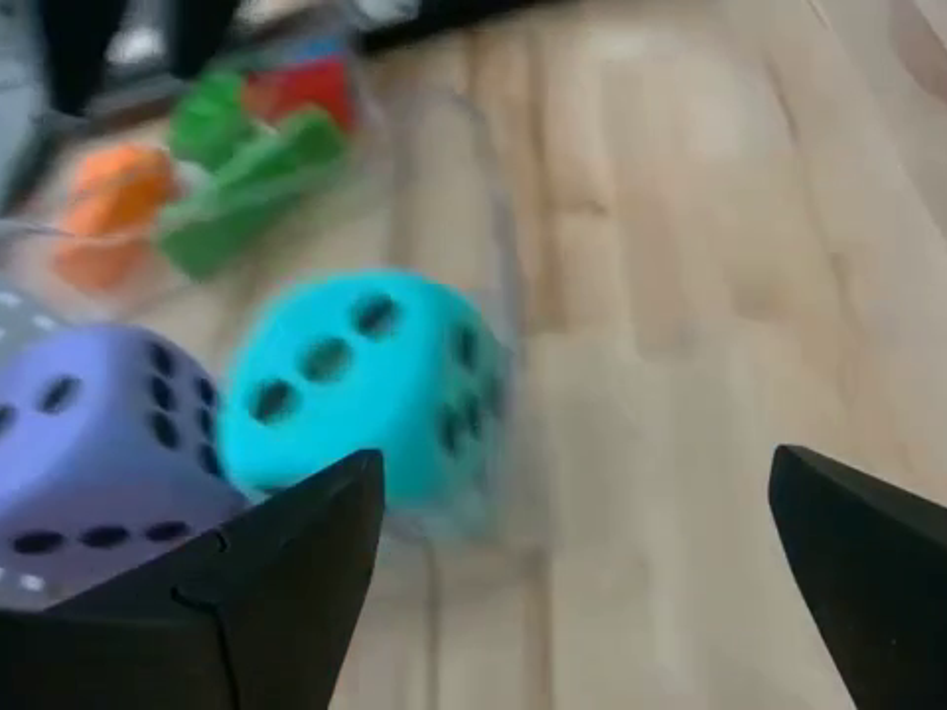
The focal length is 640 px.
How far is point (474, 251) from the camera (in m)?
0.338
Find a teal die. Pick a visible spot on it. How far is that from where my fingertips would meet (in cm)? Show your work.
Where the fingertips would meet: pixel (581, 472), depth ~ 11.0 cm
Teal die: pixel (369, 395), depth ~ 19.9 cm
Forward = object depth - fingertip depth = 19.9 - 11.0 = 8.9 cm
Right of the fingertips ~ -5.8 cm
Down from the fingertips ~ -0.8 cm
Straight-line distance = sqrt(forward**2 + right**2 + down**2) = sqrt(8.9**2 + (-5.8)**2 + (-0.8)**2) = 10.7 cm
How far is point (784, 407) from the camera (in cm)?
24.9
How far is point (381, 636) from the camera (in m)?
0.244
